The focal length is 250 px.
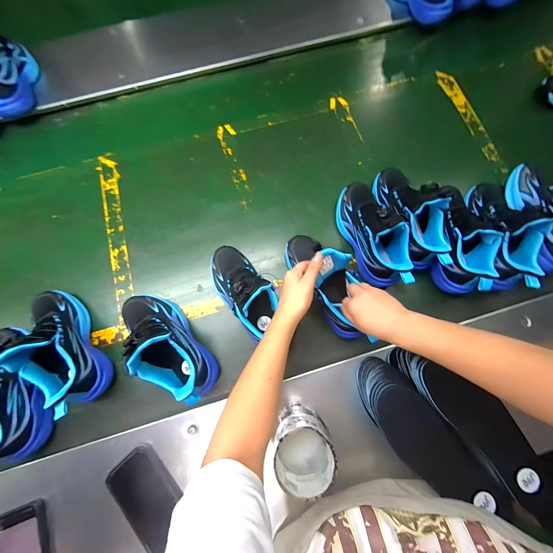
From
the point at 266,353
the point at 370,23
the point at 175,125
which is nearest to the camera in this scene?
the point at 266,353

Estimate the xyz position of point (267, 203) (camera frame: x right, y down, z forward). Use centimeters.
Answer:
(-2.2, -17.1, 57.7)

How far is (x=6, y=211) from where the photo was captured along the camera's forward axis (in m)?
0.59

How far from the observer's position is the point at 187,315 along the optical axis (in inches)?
20.10

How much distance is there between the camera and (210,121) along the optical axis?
0.64m

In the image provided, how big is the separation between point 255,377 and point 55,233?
0.60 m

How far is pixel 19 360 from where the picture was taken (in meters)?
0.40

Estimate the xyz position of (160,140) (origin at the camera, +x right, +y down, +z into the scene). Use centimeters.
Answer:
(-29.6, -34.8, 63.1)

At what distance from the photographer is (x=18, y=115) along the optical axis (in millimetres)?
618

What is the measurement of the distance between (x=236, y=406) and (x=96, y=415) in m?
0.38

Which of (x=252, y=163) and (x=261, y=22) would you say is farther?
(x=261, y=22)

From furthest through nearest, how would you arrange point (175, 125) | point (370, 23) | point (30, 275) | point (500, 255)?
point (370, 23) > point (175, 125) > point (30, 275) > point (500, 255)

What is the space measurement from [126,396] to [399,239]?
0.61 meters

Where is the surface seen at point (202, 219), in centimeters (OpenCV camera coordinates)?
(-17.3, -13.3, 57.8)

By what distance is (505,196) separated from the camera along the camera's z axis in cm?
52.8

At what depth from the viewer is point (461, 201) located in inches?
21.41

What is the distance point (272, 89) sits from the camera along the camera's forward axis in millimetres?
673

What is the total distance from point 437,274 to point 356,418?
0.34 meters

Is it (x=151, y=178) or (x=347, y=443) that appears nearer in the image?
(x=347, y=443)

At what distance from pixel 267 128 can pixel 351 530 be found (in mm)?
734

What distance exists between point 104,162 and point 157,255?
0.977 ft

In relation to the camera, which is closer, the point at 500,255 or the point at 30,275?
the point at 500,255

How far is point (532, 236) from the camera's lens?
46.1 centimetres
